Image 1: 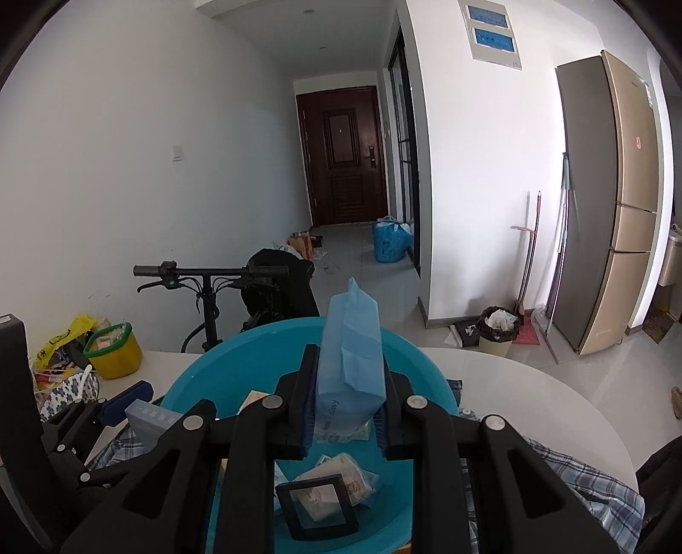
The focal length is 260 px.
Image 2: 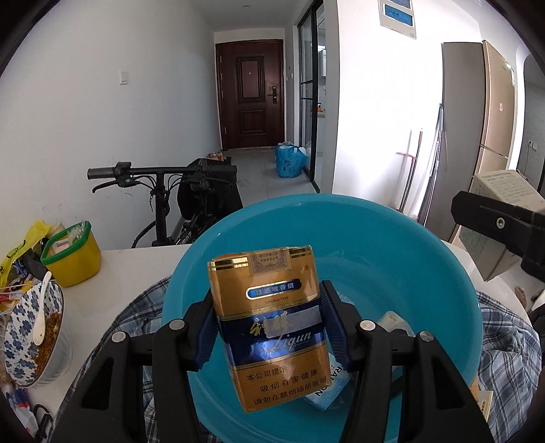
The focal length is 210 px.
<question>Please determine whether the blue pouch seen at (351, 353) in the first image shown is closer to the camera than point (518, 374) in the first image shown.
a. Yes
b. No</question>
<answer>a</answer>
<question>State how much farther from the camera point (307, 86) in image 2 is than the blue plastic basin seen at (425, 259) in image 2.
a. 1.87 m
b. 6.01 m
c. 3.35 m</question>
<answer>a</answer>
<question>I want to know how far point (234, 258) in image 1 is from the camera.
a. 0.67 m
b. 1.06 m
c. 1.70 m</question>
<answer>c</answer>
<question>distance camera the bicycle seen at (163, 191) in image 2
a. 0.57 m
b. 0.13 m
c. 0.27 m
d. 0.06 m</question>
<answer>a</answer>
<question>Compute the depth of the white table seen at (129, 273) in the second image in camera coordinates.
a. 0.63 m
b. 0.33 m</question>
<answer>b</answer>
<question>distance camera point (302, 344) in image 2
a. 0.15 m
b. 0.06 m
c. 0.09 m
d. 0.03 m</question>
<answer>c</answer>
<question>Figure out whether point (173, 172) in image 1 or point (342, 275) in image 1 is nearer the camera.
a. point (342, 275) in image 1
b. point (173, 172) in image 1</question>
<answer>b</answer>
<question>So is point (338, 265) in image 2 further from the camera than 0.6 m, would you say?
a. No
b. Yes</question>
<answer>a</answer>
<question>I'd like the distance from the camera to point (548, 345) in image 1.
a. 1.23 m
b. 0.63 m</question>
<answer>a</answer>
